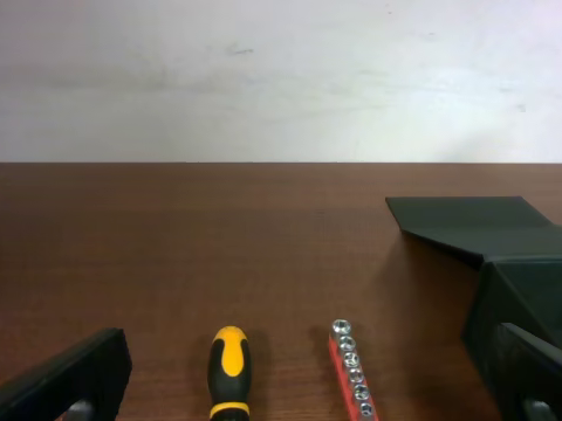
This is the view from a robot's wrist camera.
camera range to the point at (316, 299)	14.2 inches
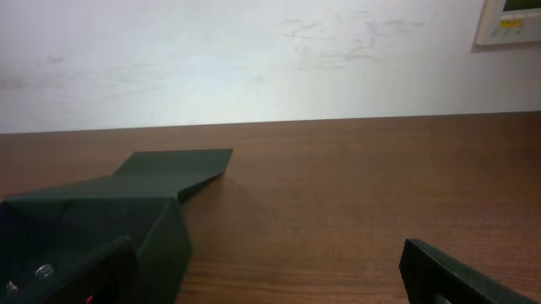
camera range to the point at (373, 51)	21.8 inches
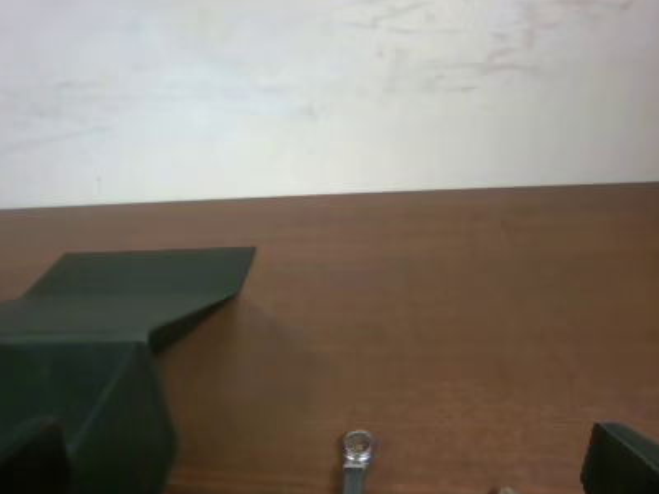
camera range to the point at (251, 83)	23.3 inches
